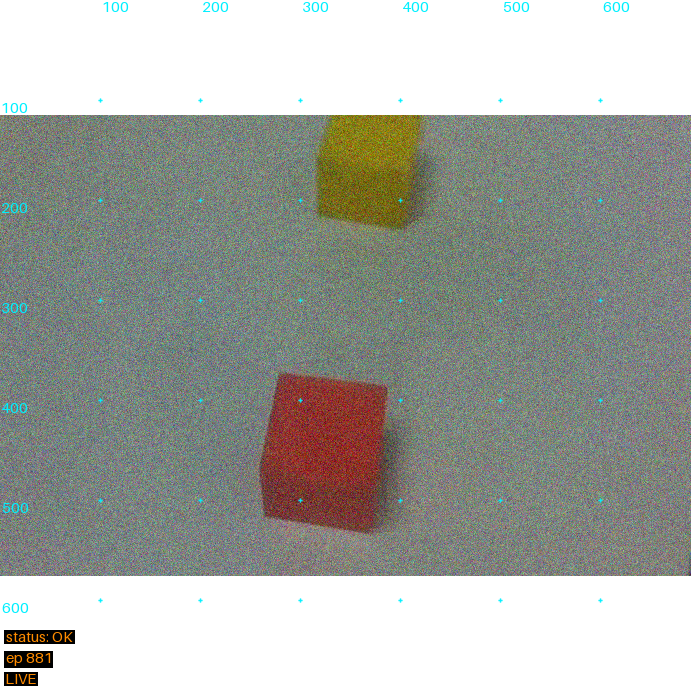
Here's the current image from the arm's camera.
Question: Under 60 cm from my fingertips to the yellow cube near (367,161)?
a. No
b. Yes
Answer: b

